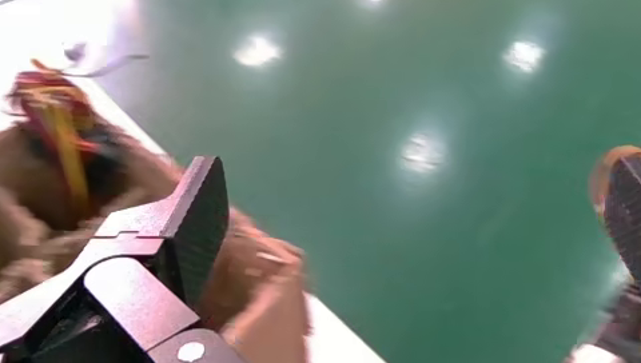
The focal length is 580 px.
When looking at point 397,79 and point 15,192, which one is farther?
point 397,79

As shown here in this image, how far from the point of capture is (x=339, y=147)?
66.09 inches

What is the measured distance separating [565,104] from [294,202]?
94.2 cm

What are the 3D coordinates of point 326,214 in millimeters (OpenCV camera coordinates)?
(20, 82, 1517)

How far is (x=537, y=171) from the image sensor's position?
161.7cm

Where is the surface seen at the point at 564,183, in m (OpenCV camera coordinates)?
(0.688, 0.007, 1.587)

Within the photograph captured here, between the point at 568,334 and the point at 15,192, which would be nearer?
the point at 15,192

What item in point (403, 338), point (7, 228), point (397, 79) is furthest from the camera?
point (397, 79)

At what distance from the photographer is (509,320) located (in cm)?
131.9

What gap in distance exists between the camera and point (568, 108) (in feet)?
5.86

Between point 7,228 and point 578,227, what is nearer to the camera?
point 7,228

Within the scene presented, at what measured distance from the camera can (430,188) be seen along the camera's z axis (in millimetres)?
1573

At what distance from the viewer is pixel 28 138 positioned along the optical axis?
0.48m

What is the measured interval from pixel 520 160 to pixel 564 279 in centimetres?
39.4

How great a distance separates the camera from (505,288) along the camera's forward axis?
137.1cm

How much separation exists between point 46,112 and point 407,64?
160.5cm

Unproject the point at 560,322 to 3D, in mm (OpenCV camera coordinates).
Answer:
(553, 324, 1315)

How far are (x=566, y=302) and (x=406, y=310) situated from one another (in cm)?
38.5

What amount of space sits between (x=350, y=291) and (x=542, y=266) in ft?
1.58

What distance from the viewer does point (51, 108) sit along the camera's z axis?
457 millimetres

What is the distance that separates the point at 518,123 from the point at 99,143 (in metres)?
1.50

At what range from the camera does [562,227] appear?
1487mm

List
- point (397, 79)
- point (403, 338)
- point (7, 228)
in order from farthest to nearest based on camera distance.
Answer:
point (397, 79) > point (403, 338) > point (7, 228)
